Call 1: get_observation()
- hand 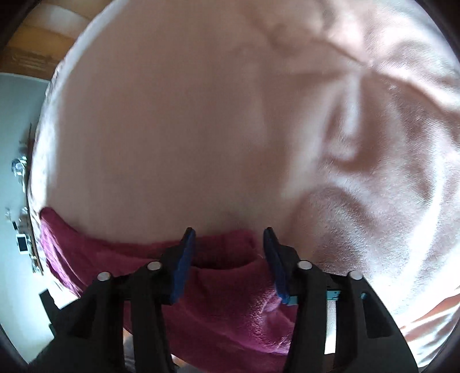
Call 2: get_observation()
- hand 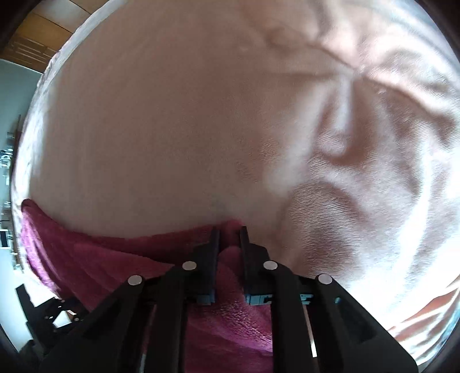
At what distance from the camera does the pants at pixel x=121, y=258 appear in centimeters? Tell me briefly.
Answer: Maybe 10.8 cm.
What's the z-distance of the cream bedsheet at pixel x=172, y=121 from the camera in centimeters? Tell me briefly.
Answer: It's roughly 14.2 cm from the lens.
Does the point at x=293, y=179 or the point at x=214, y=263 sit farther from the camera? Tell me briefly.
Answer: The point at x=293, y=179.
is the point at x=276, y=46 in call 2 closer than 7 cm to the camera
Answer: No.
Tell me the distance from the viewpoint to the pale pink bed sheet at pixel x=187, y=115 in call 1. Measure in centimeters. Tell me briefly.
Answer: Approximately 14.2 cm.
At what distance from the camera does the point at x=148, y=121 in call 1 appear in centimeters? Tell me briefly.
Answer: 15.4 cm, roughly.
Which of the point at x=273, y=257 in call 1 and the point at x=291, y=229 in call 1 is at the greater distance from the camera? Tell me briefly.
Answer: The point at x=291, y=229 in call 1 lies farther out.
